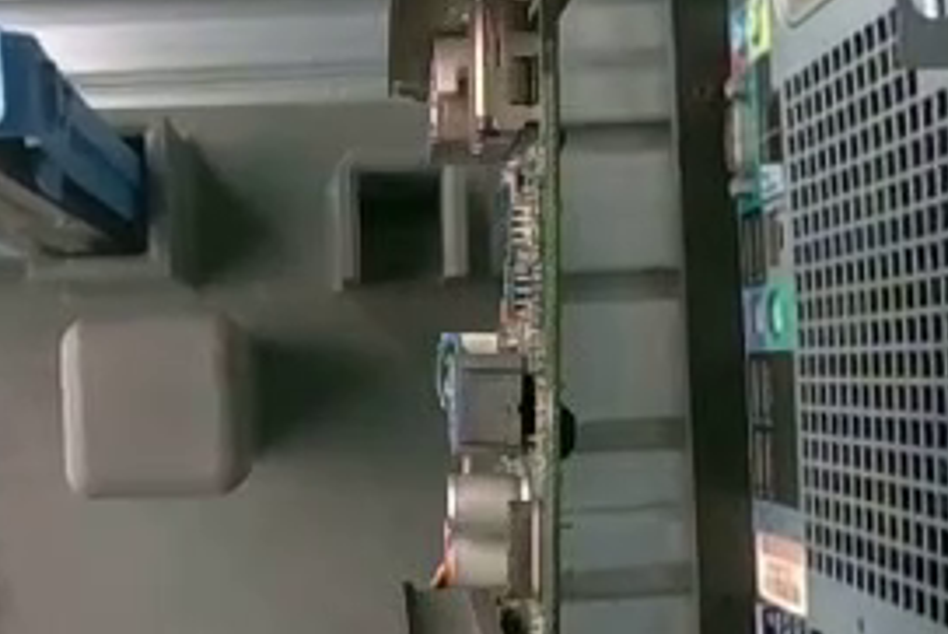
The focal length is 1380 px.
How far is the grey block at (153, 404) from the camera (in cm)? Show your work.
Physical size ≈ 3.0 cm
Edges: (64, 404), (253, 404)
Size in the image = 253 − 64 = 189 px
Depth = focal length × physical size / size in the image = 1380 × 3.0 / 189 = 21.9 cm
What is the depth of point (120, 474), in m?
0.222
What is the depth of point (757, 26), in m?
0.330
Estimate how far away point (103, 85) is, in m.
0.367
